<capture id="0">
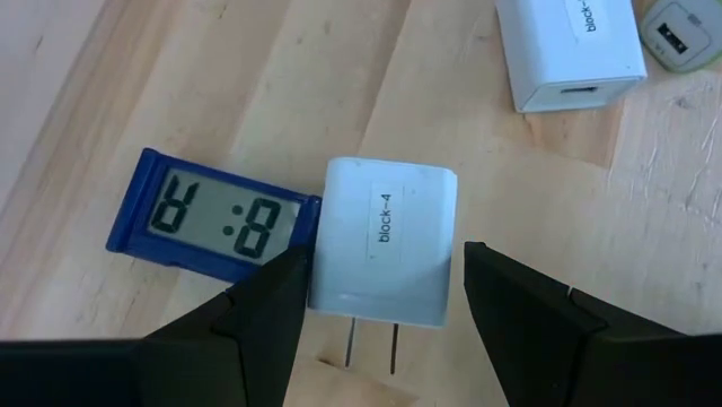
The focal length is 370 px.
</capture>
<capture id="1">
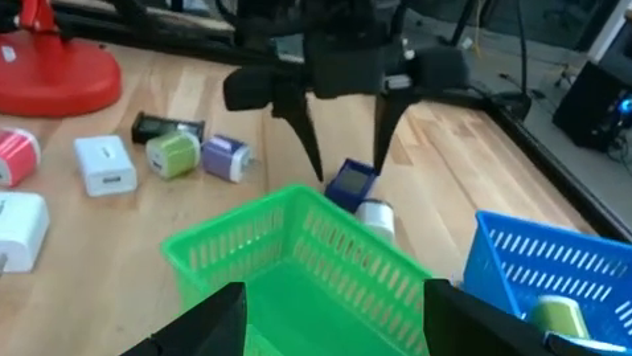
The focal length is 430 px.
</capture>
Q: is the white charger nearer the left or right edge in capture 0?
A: Right
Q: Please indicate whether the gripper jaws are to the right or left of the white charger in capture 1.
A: Right
